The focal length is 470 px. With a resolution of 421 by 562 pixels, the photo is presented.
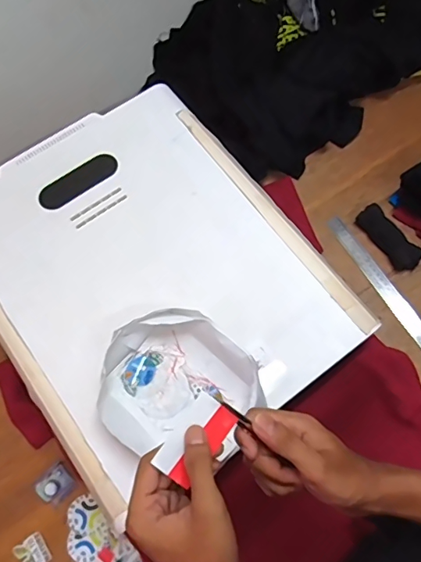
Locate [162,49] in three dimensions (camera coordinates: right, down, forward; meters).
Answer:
(-0.091, -0.447, 0.936)

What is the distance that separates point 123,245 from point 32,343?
17.3cm

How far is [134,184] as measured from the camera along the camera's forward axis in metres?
0.68

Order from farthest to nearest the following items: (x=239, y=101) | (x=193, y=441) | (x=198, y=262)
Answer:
(x=239, y=101) > (x=198, y=262) > (x=193, y=441)

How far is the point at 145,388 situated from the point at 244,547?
0.882 ft

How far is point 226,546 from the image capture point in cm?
34.6

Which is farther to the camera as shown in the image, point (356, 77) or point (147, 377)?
point (356, 77)

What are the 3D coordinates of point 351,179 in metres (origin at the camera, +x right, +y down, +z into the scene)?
(0.256, -0.184, 0.849)

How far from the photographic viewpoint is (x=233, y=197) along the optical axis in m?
0.66

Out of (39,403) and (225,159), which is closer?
(39,403)

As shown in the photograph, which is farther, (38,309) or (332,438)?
(38,309)

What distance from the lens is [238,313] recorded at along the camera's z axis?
0.62m

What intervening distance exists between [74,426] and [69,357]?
0.278ft

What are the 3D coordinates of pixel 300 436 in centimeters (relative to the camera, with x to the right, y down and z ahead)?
(7.6, 13.2, 39.4)

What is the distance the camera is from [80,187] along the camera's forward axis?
0.69 meters

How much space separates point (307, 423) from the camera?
0.40 meters

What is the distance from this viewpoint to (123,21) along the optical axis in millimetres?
908

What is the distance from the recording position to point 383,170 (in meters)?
0.85

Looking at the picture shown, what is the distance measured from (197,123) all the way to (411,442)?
577 millimetres

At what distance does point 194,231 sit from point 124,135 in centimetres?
19.0

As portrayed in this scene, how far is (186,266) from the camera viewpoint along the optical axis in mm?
640

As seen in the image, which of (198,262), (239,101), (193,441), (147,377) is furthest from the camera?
(239,101)

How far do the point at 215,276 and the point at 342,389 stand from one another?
26.2 centimetres
